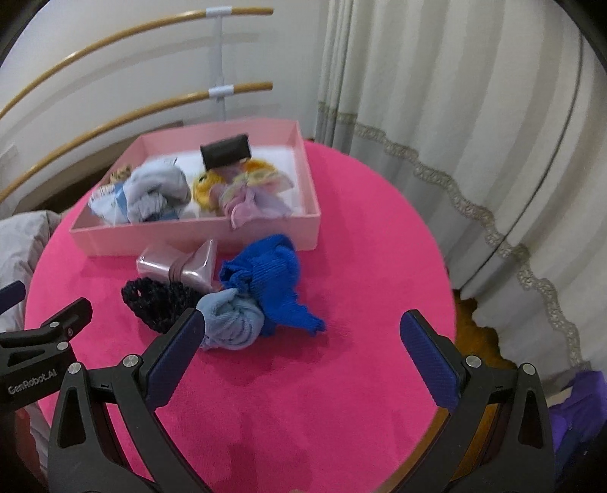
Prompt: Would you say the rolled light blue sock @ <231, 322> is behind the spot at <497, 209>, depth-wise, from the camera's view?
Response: No

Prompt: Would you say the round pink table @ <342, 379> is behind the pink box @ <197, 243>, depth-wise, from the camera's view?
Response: No

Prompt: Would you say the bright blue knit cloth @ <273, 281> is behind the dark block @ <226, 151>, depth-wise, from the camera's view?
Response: No

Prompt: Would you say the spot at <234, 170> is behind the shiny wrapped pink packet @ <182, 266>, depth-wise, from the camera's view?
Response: Yes

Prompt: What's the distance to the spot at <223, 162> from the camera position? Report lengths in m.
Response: About 0.235m from the camera.

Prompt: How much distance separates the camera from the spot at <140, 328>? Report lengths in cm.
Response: About 16.7cm from the camera.

